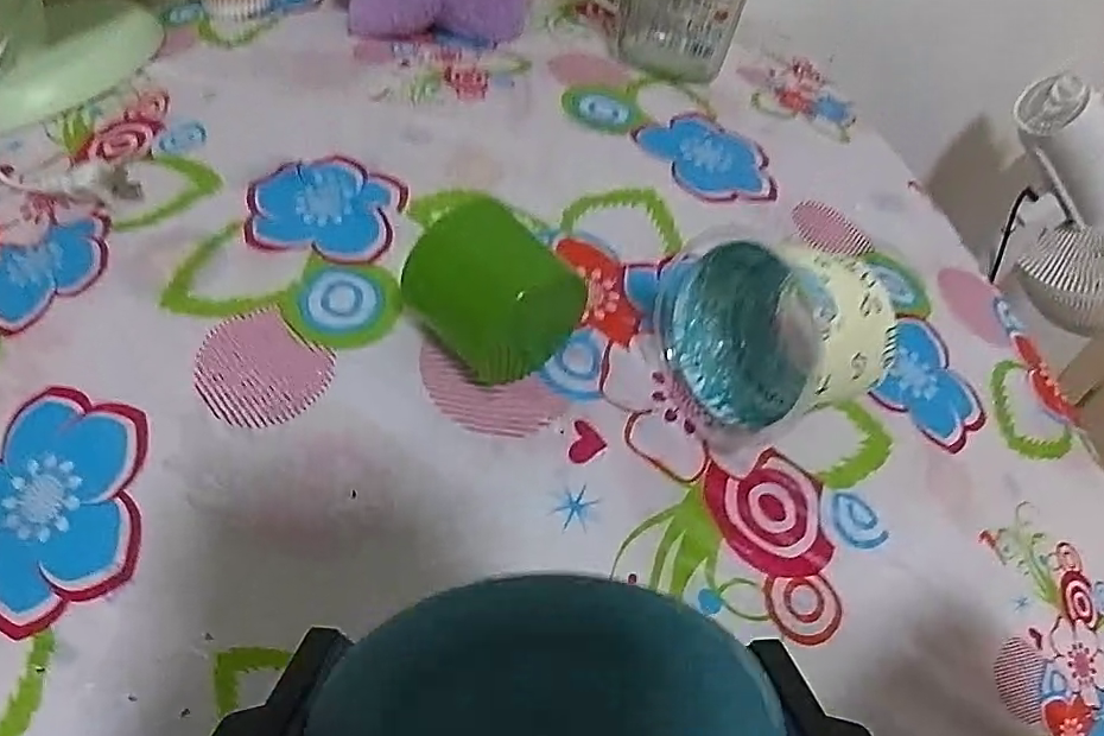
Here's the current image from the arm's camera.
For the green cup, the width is 2.5 in.
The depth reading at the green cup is 9.2 in.
